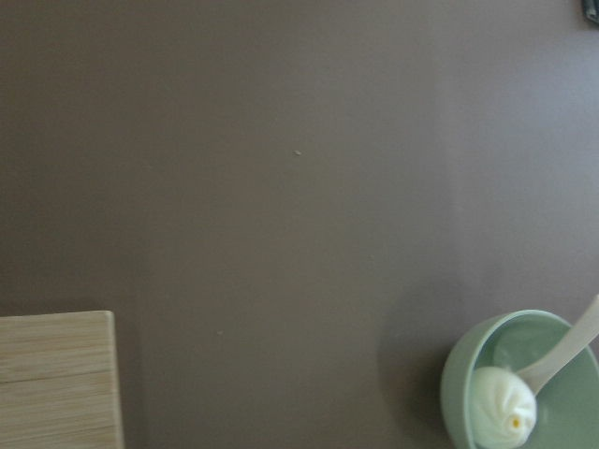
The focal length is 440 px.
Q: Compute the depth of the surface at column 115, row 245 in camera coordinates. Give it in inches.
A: Around 10.9 in.
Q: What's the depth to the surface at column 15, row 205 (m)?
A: Around 0.260 m.
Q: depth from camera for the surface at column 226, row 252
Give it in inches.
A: Around 11.8 in.
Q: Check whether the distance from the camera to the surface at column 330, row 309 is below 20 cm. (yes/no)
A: No.
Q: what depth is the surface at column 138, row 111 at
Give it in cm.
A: Around 29.3 cm.
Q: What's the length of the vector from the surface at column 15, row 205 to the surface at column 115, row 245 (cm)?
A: Around 6.1 cm.
